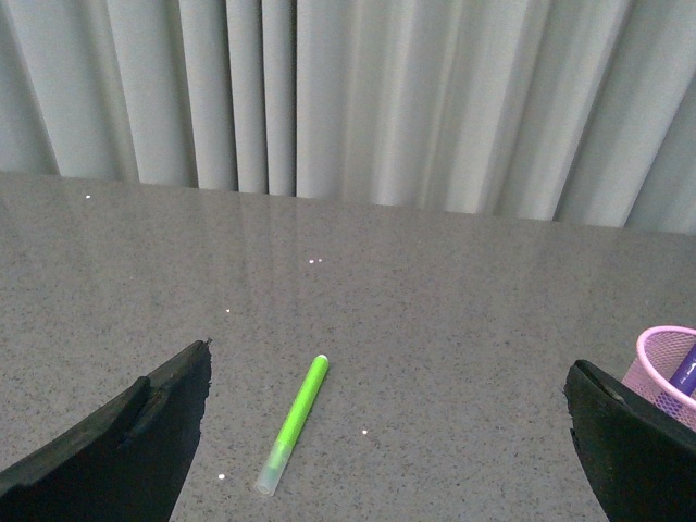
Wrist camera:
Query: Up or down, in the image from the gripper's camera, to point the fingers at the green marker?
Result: Down, as the camera sees it.
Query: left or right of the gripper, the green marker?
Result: Going by the photo, left.
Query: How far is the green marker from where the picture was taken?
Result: Approximately 347 mm.
